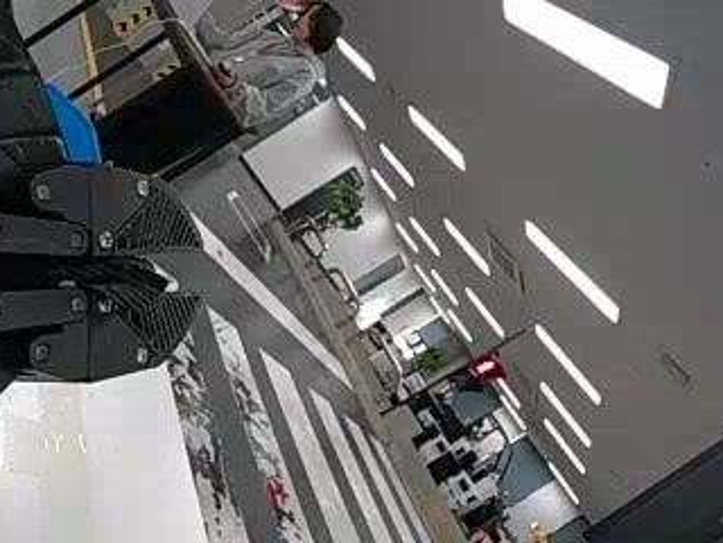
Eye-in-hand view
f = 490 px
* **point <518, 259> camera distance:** 5.9 m.
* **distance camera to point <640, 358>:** 4.3 m.
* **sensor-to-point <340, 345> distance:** 7.4 m.
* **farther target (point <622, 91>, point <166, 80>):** Point <622, 91>.
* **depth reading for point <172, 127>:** 1.9 m.
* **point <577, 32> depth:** 2.6 m.
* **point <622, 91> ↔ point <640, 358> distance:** 2.6 m.
